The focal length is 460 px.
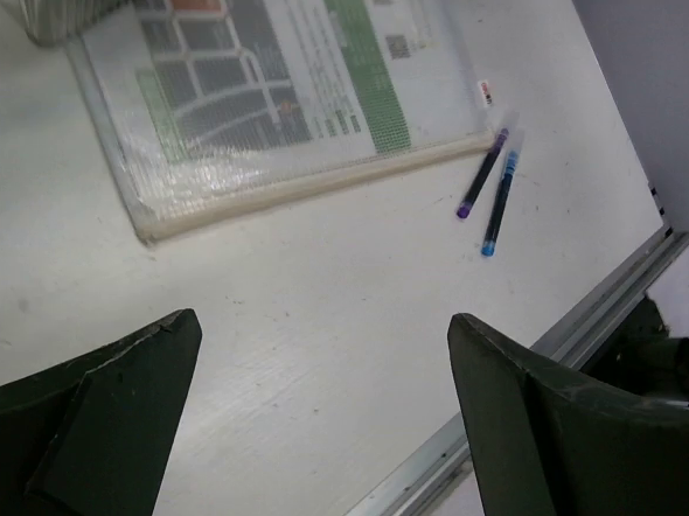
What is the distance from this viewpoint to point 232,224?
291mm

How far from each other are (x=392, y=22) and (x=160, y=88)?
21.8 centimetres

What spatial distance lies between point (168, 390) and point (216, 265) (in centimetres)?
16.1

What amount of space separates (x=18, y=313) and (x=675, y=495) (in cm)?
26.3

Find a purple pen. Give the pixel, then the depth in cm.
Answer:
[481, 173], 42.0 cm

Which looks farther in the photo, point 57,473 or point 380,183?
point 380,183

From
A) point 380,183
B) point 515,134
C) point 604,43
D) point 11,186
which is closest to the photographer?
point 11,186

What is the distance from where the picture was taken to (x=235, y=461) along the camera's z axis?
264 millimetres

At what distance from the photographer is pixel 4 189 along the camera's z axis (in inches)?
9.05

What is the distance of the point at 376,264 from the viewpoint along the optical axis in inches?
13.52

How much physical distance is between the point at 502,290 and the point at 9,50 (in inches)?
15.23

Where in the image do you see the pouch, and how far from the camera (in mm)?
(276, 91), 324 mm

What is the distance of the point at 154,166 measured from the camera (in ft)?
0.89

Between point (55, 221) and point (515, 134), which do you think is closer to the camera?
point (55, 221)

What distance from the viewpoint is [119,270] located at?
25.1cm

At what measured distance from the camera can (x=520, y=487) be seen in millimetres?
91

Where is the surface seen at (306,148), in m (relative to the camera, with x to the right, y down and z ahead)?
(-0.027, -0.078, 0.329)

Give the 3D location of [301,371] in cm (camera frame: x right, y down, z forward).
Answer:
(-2.8, 7.4, 29.6)

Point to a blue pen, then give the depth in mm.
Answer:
(499, 202), 420 mm

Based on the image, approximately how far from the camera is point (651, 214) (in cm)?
58.0
